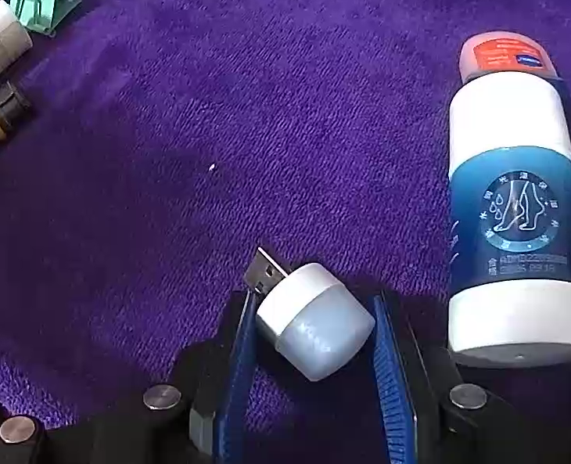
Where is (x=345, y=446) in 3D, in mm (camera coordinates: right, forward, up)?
(15, 115, -56)

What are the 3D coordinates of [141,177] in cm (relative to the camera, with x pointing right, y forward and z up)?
(-4.8, 15.5, 1.8)

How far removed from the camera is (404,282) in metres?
0.131

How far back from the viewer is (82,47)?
187 millimetres

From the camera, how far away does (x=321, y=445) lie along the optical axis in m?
0.116

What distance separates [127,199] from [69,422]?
79 mm

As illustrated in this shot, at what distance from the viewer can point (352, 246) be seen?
0.138m

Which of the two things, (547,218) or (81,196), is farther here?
(81,196)

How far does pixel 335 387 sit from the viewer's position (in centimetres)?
12.2

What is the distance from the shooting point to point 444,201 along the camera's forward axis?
141 millimetres

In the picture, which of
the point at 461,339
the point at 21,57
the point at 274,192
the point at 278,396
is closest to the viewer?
the point at 461,339

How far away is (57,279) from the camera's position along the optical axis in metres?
0.143

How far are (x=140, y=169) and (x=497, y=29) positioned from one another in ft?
0.466

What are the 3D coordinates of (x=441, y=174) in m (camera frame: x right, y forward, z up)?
(0.049, 0.144, 0.018)

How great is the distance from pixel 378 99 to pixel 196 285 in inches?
3.40

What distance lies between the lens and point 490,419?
0.239ft

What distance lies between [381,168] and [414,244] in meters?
0.027

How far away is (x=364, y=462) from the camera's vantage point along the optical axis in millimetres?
113

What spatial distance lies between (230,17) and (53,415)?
6.31 inches

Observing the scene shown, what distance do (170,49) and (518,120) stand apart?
0.135 metres

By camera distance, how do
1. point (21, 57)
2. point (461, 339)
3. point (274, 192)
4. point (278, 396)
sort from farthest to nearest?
1. point (21, 57)
2. point (274, 192)
3. point (278, 396)
4. point (461, 339)

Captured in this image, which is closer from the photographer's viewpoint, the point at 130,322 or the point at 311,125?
the point at 130,322

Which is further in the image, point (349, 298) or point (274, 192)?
point (274, 192)
